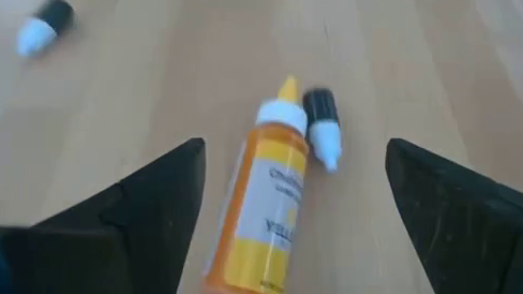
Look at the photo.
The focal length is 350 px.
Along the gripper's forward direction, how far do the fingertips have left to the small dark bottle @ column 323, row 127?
3.2 inches along the approach axis.
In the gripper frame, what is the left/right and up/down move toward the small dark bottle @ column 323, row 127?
It's 0.8 inches to the right and 1.0 inches down.
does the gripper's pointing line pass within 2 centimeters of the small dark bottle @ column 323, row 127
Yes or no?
no
